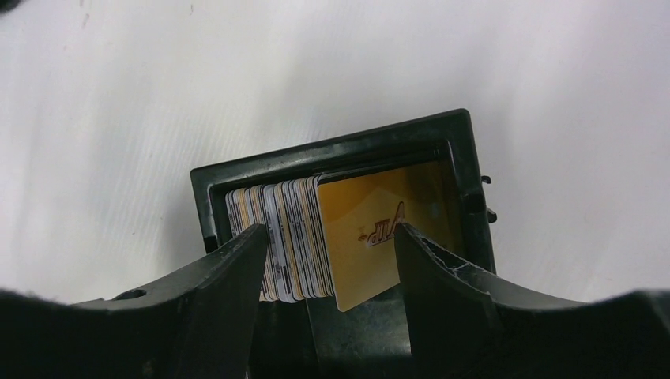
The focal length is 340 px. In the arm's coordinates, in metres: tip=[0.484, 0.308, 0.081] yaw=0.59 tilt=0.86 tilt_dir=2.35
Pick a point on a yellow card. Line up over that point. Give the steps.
Yellow card: pixel (370, 201)
Going straight down, the gripper lands at: (329, 229)
Gap right in the picture ≈ 0.018 m
Gap up in the picture ≈ 0.013 m
Picture right, in the arm's axes = (cos(yaw), sin(yaw)) = (cos(0.59), sin(0.59)) = (0.831, 0.556)
Picture up, in the arm's axes = (-sin(yaw), cos(yaw)) = (-0.556, 0.831)
Move = gap right × picture right + gap up × picture up = 0.018 × (0.831, 0.556) + 0.013 × (-0.556, 0.831) = (0.008, 0.021) m
New position = tip + move = (0.484, 0.308) + (0.008, 0.021) = (0.492, 0.329) m
Distance to move = √(0.008² + 0.021²) = 0.022 m
Lined up already (within 0.02 m)? 0.022 ≥ 0.02, so no
